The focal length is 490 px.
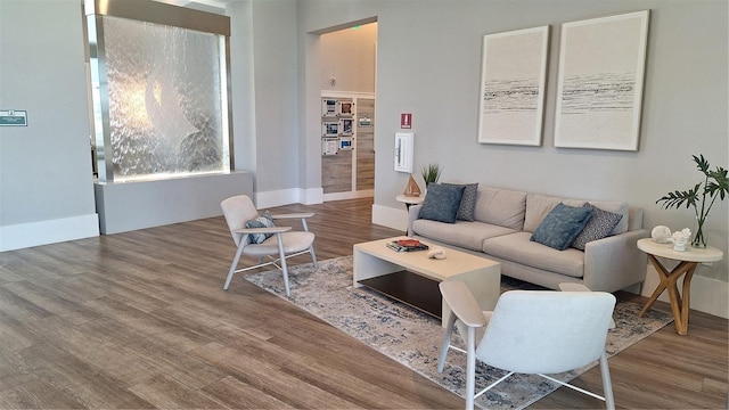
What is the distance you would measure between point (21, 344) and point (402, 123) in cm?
463

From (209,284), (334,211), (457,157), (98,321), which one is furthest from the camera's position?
(334,211)

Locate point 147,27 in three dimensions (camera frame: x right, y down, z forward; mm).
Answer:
(-2881, -2352, 6535)

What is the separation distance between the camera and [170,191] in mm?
6695

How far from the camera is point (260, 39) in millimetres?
7570

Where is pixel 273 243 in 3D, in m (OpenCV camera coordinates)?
(-0.78, 0.33, 4.26)

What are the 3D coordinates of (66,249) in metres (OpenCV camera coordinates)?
(-3.26, 0.49, 5.39)

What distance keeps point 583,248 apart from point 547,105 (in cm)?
155

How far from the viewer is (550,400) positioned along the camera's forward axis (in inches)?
102

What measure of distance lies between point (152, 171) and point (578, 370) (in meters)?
5.91

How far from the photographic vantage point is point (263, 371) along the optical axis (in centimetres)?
286

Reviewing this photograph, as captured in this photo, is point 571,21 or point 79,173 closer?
point 571,21

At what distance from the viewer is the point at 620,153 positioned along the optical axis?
434 centimetres

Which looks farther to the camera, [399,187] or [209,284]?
[399,187]

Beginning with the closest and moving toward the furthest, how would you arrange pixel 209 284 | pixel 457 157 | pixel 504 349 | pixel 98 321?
pixel 504 349, pixel 98 321, pixel 209 284, pixel 457 157

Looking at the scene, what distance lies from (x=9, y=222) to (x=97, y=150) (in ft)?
4.38

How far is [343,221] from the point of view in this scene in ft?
23.1

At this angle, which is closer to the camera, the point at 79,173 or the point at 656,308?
the point at 656,308

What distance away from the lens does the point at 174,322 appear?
3.52m

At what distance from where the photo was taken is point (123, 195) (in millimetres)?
6207

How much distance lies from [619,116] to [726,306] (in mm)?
1712

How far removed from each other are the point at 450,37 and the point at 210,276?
3.72 metres

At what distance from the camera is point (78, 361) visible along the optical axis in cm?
296
